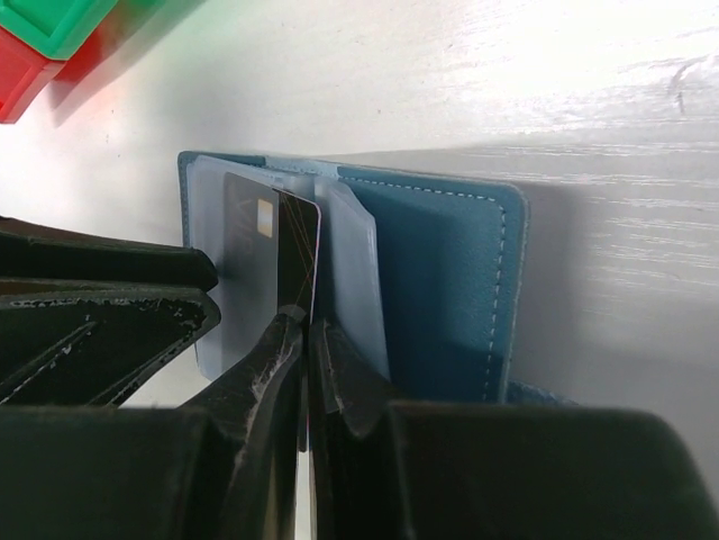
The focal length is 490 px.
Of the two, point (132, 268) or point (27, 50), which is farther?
point (27, 50)

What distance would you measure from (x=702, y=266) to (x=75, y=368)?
160 millimetres

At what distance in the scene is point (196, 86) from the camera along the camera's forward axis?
7.31 inches

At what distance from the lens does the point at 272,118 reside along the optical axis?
16.1 centimetres

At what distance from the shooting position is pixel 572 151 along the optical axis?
0.103 metres

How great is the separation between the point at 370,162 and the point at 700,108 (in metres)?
0.075

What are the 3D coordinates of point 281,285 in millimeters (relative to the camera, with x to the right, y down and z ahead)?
(-25, 5, 154)

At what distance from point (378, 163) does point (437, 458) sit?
0.112 metres

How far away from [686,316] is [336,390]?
6.8 centimetres

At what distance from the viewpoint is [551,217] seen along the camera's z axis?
109 millimetres

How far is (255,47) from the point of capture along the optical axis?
0.158 metres

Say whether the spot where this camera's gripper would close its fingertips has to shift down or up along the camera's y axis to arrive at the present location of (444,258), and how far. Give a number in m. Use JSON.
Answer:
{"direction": "up", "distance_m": 0.020}

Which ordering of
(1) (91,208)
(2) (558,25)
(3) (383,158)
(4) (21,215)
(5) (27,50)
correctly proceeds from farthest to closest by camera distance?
(4) (21,215) > (1) (91,208) > (5) (27,50) > (3) (383,158) > (2) (558,25)

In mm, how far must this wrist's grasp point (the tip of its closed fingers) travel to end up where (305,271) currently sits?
18

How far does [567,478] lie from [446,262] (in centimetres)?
8.9

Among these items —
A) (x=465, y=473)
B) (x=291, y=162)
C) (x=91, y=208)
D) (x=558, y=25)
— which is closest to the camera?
(x=465, y=473)

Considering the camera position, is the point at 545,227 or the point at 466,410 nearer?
the point at 466,410

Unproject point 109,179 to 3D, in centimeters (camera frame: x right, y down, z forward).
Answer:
(-14.1, -5.1, 26.1)

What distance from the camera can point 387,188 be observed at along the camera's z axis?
12.8cm

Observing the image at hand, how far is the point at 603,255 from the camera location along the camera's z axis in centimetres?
10.4

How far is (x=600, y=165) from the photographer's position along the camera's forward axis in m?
0.101

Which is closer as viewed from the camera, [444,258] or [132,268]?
[444,258]

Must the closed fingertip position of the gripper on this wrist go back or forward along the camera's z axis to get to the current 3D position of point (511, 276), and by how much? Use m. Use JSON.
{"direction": "back", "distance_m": 0.039}

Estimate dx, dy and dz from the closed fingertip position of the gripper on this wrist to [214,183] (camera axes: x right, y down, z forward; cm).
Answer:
(-3.8, -5.0, 2.8)

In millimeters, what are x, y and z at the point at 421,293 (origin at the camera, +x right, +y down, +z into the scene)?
(16, 6, 126)

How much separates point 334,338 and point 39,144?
0.330 meters

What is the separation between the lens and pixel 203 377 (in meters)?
0.239
